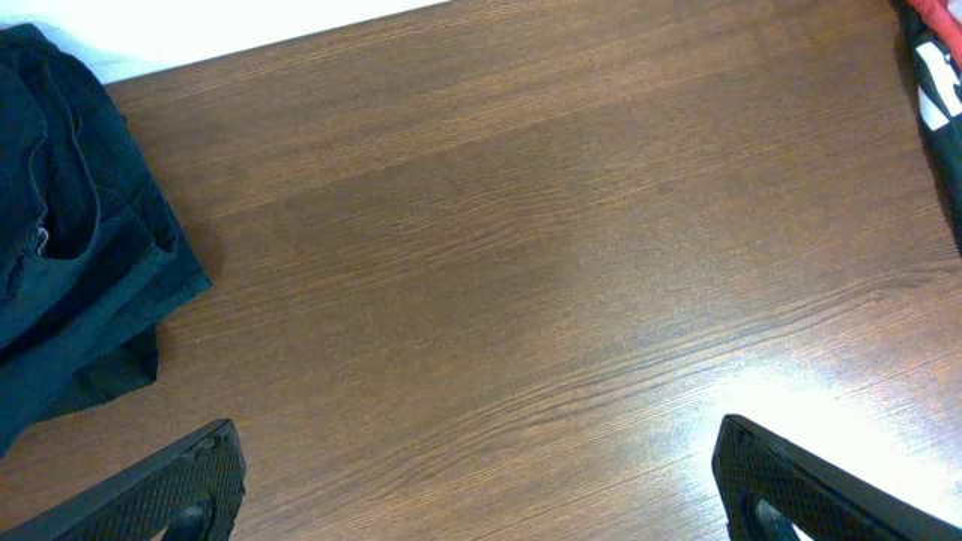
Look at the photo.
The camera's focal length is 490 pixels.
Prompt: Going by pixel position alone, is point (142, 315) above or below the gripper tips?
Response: above

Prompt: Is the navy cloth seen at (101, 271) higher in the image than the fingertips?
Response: yes

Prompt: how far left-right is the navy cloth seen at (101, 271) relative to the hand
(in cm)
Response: 29.0 cm left

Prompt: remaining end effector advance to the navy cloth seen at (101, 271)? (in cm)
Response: around 25.8 cm

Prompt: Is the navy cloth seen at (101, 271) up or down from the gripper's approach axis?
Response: down

